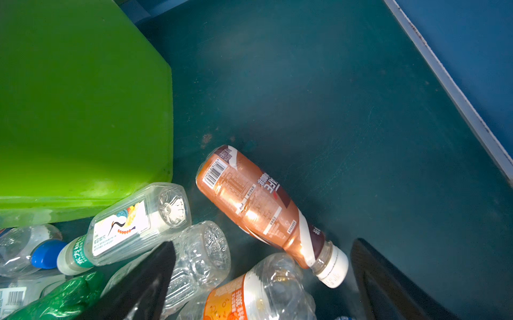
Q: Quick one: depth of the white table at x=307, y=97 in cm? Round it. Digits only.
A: No white table in view
Q: Locate a lime-green plastic bin and estimate the distance from the camera (cm).
A: x=83, y=111, 15 cm
